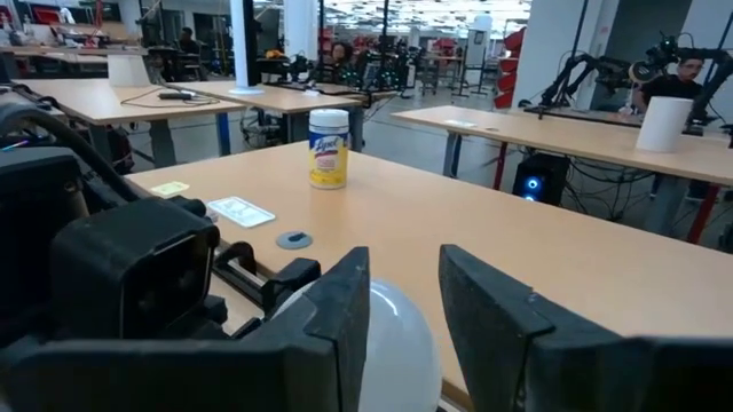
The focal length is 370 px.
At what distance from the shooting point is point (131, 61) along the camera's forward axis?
7.659 ft

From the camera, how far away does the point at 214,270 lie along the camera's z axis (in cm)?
61.5

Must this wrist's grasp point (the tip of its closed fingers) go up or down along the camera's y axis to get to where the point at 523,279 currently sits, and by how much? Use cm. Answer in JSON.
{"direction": "down", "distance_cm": 11.4}

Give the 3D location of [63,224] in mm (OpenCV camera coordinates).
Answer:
(-137, 10, 167)

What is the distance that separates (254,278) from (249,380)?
58.8cm

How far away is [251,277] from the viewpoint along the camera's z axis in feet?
1.941

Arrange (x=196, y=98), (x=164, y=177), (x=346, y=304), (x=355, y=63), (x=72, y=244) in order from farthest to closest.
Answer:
(x=355, y=63)
(x=196, y=98)
(x=164, y=177)
(x=72, y=244)
(x=346, y=304)

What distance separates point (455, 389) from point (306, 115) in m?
2.325

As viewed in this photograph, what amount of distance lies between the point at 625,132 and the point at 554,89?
0.718m

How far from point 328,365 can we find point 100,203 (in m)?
0.212

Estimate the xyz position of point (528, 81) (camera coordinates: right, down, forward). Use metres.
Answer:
(1.715, -1.268, 3.869)

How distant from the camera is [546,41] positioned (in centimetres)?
367.9

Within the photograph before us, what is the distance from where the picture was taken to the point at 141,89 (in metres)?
2.265

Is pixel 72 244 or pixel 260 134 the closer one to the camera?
pixel 72 244

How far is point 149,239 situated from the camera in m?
0.139

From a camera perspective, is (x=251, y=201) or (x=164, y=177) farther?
(x=164, y=177)

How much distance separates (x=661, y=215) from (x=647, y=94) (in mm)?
747

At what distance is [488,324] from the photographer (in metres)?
0.073

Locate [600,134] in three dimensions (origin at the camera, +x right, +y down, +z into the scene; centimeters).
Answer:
(125.1, -36.3, 195.5)

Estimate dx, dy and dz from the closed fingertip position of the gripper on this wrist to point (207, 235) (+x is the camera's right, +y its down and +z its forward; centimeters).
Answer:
(-7.8, -0.5, 5.1)

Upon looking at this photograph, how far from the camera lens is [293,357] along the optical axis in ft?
0.136

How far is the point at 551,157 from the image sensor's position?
2.383m

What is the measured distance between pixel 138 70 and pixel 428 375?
2.851 meters

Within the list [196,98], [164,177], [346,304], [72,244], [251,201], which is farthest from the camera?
[196,98]

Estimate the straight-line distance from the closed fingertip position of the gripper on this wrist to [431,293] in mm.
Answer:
510

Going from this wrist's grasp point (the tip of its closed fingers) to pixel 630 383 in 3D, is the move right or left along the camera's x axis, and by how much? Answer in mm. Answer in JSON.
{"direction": "right", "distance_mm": 17}

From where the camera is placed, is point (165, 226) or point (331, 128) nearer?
point (165, 226)
